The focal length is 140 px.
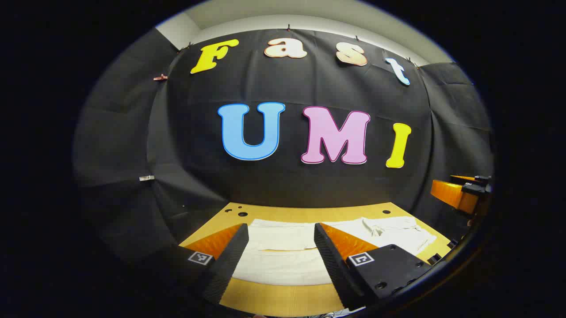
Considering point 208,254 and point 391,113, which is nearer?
point 208,254

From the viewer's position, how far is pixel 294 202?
2.424 ft

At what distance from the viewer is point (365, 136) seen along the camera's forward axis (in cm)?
60.3

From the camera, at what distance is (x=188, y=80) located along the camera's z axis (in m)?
0.57

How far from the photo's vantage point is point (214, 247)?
89 millimetres

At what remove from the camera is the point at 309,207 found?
74.5cm

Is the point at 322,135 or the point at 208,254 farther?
the point at 322,135

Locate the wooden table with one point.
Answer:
[283, 298]

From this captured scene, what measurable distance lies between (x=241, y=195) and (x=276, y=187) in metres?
0.21

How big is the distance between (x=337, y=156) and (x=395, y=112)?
0.47 metres

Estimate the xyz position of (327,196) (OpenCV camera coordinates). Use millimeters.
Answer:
(241, 206, 704)

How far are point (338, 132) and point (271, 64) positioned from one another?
0.52m

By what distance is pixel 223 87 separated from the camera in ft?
1.93

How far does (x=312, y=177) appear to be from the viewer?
67.7 centimetres

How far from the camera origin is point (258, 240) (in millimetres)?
467

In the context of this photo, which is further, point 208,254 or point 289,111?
point 289,111

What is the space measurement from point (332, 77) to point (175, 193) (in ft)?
3.69

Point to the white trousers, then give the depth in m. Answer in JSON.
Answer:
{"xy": [283, 247], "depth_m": 0.425}

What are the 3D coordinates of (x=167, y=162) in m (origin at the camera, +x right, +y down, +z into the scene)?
(-0.673, -0.001, 0.628)
